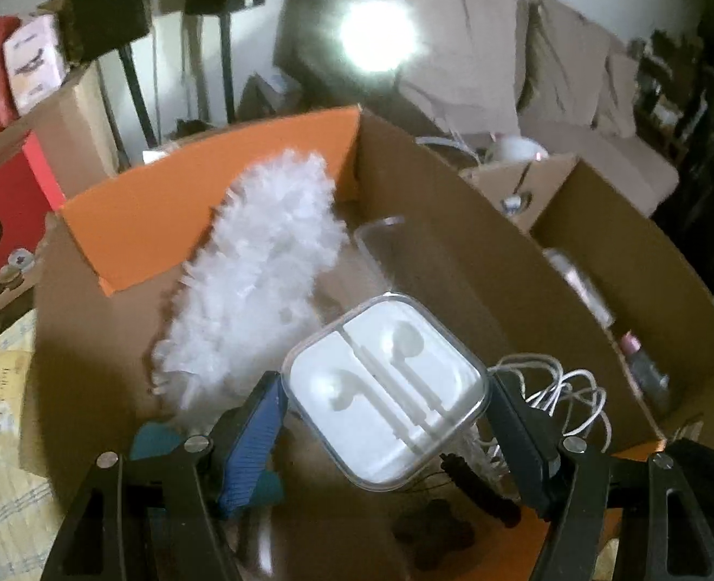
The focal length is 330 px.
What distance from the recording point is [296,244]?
0.608ft

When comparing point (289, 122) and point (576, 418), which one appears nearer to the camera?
point (576, 418)

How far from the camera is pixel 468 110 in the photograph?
738 millimetres

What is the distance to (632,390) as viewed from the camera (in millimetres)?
120

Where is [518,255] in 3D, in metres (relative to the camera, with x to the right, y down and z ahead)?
(0.092, -0.020, 0.174)

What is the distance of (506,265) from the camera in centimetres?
18.2

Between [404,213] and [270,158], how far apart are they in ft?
0.350

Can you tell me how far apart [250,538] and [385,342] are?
0.142 metres

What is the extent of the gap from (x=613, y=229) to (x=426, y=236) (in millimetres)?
282

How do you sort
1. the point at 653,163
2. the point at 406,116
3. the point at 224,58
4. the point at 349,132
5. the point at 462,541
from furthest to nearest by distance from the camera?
1. the point at 653,163
2. the point at 224,58
3. the point at 406,116
4. the point at 349,132
5. the point at 462,541

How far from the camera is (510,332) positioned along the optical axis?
0.185 meters

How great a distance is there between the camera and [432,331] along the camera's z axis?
0.118 m

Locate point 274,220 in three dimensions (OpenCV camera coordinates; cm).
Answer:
(-5.0, -4.2, 19.6)

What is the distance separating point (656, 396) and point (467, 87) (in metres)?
0.793

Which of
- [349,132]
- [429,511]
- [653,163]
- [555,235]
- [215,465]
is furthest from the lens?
[653,163]

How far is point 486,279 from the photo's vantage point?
196 mm

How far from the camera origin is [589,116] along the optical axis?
3.396ft

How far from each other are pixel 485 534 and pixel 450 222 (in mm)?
191

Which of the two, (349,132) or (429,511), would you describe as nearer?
(429,511)

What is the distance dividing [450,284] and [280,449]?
0.488 ft

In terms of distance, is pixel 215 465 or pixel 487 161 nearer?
pixel 215 465

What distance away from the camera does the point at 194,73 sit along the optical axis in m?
0.702

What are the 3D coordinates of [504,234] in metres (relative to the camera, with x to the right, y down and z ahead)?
(0.085, -0.033, 0.179)
